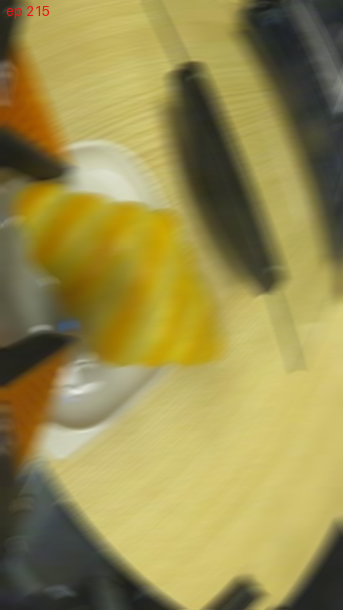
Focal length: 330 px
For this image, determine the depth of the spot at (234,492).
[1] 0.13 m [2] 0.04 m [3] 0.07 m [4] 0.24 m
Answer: 4
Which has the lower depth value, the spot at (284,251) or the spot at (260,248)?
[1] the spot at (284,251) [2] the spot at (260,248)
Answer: 2
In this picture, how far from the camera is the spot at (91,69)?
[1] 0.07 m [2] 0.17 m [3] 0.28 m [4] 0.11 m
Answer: 2
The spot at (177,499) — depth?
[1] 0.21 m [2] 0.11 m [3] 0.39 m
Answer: 1
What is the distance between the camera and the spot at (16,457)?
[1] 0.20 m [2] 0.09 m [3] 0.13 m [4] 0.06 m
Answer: 2
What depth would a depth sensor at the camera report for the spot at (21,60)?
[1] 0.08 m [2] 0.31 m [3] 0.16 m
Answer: 1
